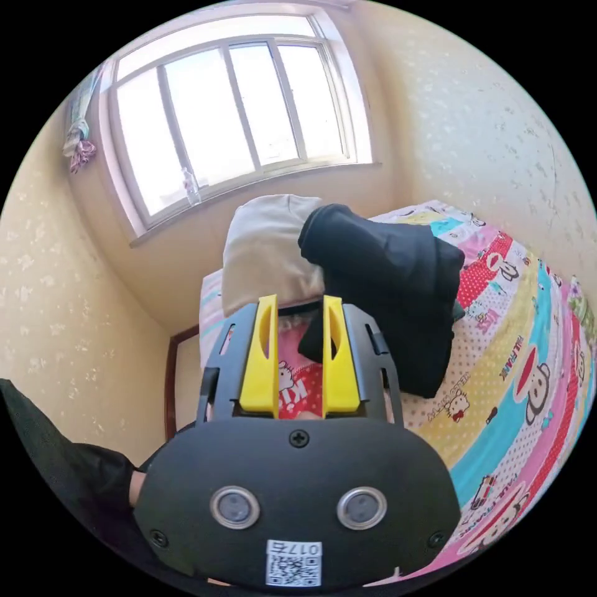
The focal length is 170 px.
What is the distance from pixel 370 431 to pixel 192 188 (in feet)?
4.382

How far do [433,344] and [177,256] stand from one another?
4.397ft

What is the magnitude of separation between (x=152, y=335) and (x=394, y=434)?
1.517 m

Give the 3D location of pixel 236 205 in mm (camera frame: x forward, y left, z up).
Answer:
(988, 389, 650)

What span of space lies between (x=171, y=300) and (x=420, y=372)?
1.454 metres

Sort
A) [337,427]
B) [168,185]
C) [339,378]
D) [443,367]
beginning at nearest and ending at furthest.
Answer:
[337,427] → [339,378] → [443,367] → [168,185]

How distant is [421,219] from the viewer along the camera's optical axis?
0.819 meters

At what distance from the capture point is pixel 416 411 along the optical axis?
0.280 metres

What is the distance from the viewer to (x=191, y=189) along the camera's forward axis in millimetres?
864

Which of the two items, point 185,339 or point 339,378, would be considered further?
point 185,339

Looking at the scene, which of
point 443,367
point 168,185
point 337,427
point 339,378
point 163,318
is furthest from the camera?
point 163,318

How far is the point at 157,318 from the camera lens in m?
1.125

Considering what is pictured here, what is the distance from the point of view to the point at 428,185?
0.980m

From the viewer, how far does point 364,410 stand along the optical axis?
5.7cm

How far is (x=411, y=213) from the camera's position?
88.8cm

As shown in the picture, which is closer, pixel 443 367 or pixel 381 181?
pixel 443 367

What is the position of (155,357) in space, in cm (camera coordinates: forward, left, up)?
(101.5, 104.1, -38.3)

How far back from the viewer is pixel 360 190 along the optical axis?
1182mm

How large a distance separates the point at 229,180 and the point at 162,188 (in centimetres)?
45.9

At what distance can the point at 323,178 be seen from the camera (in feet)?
3.483

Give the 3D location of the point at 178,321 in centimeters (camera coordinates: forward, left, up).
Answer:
(123.4, 95.6, -13.2)

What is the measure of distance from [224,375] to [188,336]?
5.173ft

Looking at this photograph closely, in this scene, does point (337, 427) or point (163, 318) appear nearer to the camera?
point (337, 427)
